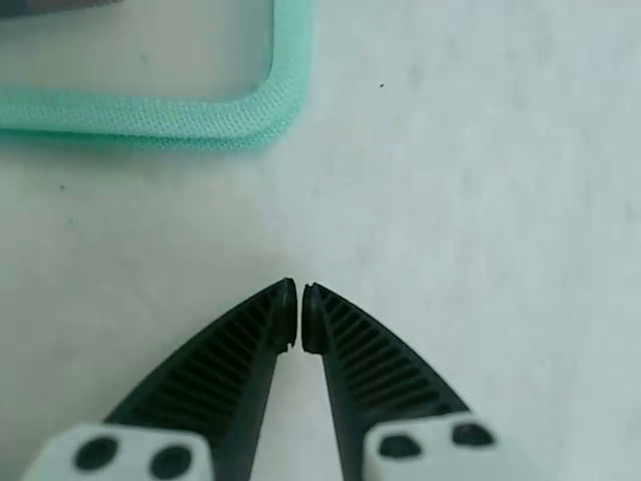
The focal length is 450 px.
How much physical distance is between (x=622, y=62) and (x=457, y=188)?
95mm

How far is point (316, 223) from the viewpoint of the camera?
17.2 cm

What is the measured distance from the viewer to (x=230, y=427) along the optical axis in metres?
0.086

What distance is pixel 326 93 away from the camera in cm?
17.6

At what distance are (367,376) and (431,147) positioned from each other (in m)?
0.113

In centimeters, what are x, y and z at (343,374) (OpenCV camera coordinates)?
(0.3, 2.9, 9.9)

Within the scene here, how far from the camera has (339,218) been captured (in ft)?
0.571

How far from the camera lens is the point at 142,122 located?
157 millimetres

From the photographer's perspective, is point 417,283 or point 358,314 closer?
point 358,314

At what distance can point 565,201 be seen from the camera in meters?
0.191

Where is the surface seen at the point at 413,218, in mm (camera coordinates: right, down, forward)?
(32, -9, 179)

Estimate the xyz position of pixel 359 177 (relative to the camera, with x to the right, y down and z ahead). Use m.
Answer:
(0.011, -0.025, 0.177)

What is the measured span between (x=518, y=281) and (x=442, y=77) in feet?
0.291

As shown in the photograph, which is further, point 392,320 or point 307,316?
point 392,320

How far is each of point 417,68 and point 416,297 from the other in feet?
0.300

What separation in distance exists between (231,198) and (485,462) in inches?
4.86

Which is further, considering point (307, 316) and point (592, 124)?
point (592, 124)

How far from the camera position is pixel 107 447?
0.075 meters

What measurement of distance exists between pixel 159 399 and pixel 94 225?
0.307 feet

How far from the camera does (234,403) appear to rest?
0.091 metres

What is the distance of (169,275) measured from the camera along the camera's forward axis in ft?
0.533
